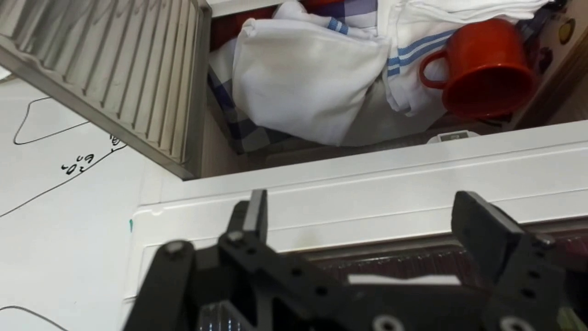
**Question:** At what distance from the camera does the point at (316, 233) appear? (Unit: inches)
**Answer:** Roughly 8.3 in.

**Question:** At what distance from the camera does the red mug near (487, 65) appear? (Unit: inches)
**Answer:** Roughly 13.2 in.

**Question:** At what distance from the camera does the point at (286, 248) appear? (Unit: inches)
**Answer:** Roughly 8.3 in.

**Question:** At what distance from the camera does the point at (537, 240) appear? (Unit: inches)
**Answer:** Roughly 4.5 in.

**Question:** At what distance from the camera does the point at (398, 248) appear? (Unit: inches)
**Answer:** Roughly 8.0 in.

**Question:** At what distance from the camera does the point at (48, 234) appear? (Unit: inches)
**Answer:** Roughly 23.7 in.

